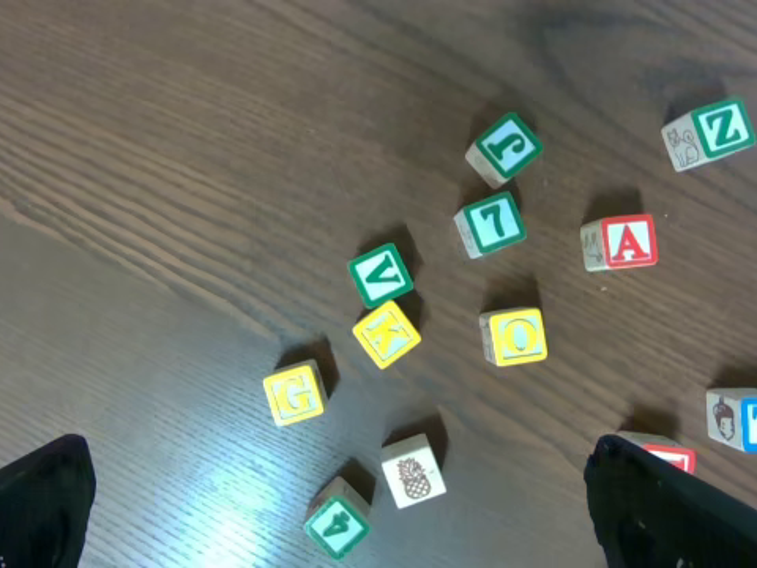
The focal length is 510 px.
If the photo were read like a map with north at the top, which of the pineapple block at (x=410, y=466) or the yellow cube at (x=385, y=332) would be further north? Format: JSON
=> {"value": "the yellow cube"}
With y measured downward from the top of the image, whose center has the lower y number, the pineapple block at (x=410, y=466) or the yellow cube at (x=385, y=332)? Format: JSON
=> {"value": "the yellow cube"}
